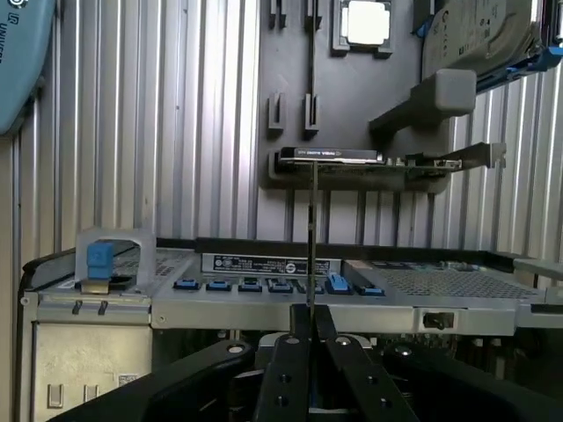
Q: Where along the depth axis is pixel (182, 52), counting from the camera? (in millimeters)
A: roughly 355 millimetres
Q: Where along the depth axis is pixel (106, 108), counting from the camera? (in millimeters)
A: roughly 350 millimetres
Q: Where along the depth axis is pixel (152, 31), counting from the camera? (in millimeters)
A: roughly 352 millimetres
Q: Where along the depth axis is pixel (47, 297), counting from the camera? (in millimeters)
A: roughly 197 millimetres
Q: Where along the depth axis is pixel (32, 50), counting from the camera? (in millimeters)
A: roughly 304 millimetres
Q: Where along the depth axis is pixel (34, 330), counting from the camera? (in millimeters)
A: roughly 196 millimetres
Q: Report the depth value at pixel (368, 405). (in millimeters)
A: roughly 73 millimetres
